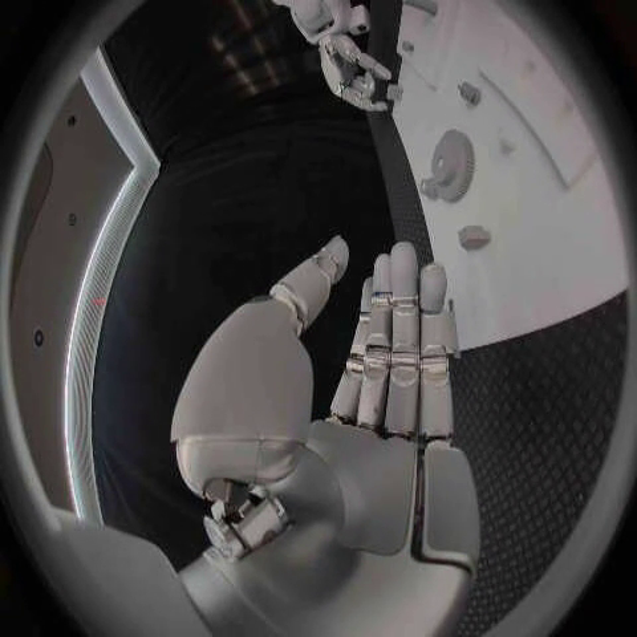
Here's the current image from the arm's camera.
Of the spot at x=457, y=381 and the spot at x=457, y=201, the one sitting further away is the spot at x=457, y=381.
The spot at x=182, y=161 appears at a camera distance of 99.8 cm.
Of the two, the spot at x=251, y=153 and the spot at x=240, y=238, the farther is the spot at x=251, y=153.
Between the spot at x=457, y=381 and the spot at x=240, y=238, the distance is 79.2 cm.
The estimated depth of the spot at x=392, y=147 from the camera is 31.4 cm.
